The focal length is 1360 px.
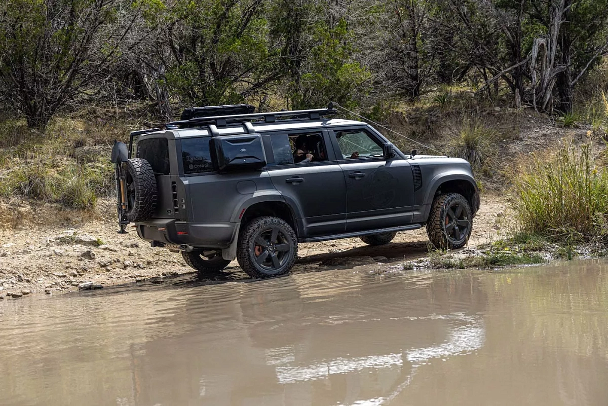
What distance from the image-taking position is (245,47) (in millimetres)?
25391

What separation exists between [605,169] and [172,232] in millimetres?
5796

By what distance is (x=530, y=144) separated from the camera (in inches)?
1129

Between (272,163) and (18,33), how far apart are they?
31.2 ft

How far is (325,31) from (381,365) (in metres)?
18.6

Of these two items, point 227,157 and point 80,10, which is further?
point 80,10

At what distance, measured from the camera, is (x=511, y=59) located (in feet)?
103

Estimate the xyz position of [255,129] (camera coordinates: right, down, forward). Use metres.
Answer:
(-0.58, -0.87, 16.14)

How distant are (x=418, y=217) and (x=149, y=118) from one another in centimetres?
1127

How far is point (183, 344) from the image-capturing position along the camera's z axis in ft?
31.0

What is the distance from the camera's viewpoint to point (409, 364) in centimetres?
778

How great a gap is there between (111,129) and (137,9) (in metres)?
2.40

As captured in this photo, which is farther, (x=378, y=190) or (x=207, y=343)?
(x=378, y=190)

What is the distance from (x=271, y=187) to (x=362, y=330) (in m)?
6.60

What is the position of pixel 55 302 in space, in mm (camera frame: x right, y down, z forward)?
(-2649, 1064, 14453)

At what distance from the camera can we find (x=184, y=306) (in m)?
12.5

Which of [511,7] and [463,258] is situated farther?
[511,7]

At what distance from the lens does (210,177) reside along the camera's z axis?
50.0 ft

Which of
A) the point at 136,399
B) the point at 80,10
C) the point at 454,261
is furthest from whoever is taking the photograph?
the point at 80,10

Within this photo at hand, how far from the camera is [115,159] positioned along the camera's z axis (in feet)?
51.8

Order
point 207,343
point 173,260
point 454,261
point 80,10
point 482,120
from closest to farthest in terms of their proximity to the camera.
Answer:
point 207,343
point 454,261
point 173,260
point 80,10
point 482,120

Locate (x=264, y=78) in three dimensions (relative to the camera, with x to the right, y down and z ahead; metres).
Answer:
(-0.81, -2.57, 27.94)

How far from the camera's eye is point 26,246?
1870 cm
